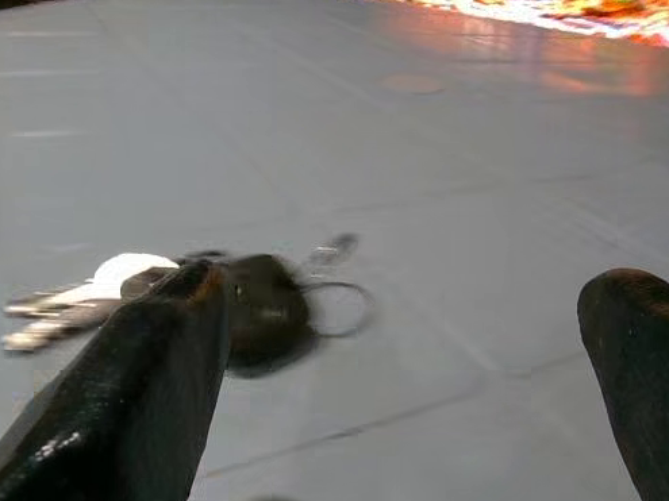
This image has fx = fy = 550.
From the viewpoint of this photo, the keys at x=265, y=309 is 16.6 cm away.
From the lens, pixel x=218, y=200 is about 22.5 cm away.
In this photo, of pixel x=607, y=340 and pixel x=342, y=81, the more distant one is pixel x=342, y=81.
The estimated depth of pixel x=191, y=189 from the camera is 23.1 cm.
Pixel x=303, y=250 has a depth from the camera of 20.0 cm.
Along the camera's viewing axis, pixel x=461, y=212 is 23.4 cm out.
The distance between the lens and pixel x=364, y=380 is 15.2 cm.
